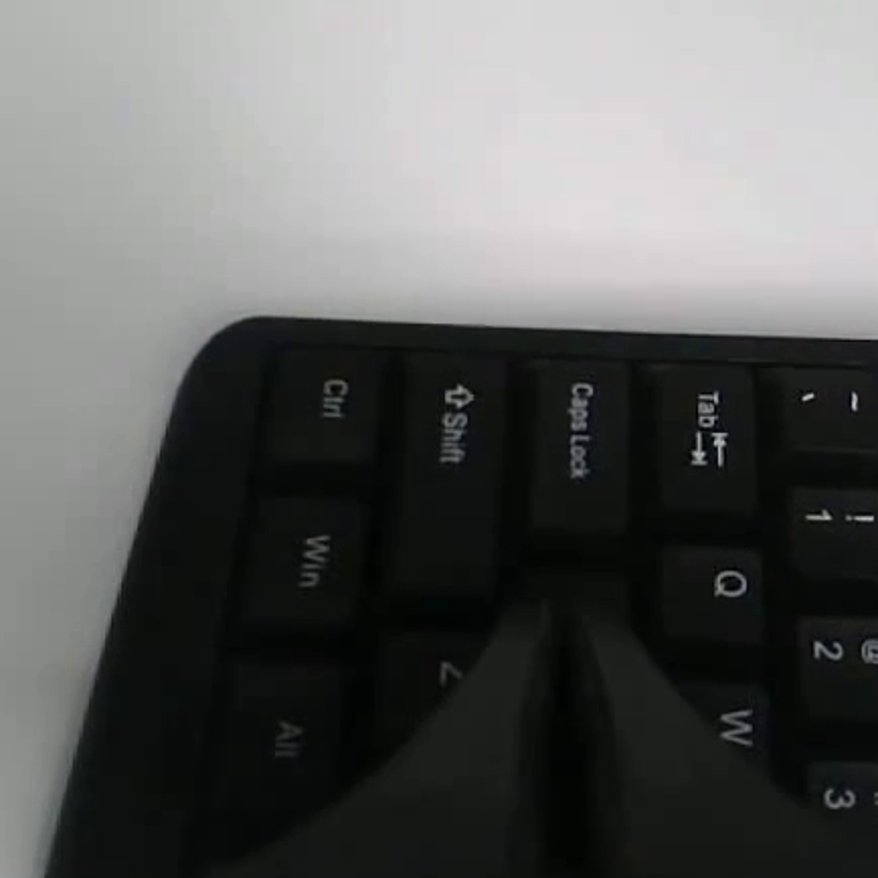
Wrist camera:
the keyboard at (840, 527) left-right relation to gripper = Right.
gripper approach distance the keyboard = 3.0 cm.
